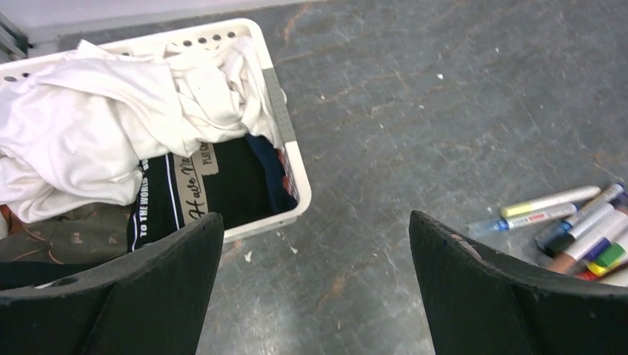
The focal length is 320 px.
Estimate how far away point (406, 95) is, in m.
0.401
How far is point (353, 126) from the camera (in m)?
0.382
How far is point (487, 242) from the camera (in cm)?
34.9
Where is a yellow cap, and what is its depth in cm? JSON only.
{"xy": [520, 208], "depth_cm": 35.4}
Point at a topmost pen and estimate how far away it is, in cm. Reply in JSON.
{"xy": [580, 194], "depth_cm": 36.9}
